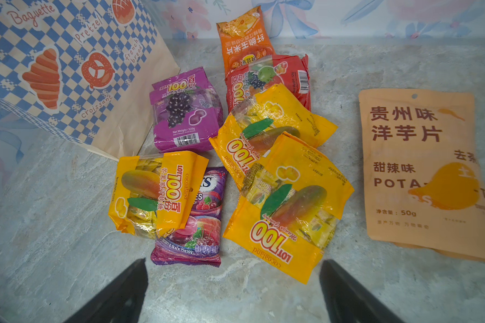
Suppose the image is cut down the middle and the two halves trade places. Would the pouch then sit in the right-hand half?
No.

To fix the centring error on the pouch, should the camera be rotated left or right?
Right.

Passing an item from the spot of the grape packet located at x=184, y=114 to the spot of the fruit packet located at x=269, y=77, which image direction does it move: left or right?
Right.

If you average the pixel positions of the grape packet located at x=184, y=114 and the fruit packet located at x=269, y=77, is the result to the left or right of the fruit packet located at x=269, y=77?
Left.

